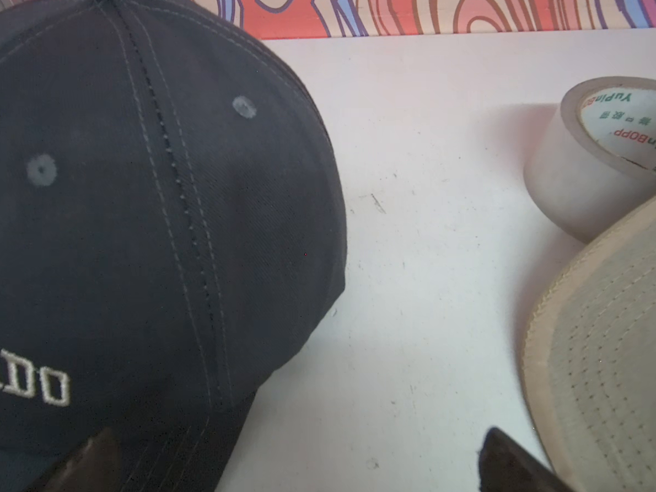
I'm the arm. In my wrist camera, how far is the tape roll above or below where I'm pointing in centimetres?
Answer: 3.8 up
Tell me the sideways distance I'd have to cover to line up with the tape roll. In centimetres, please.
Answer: 21.8 to the right
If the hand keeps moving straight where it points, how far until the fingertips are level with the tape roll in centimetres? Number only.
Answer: 17.7
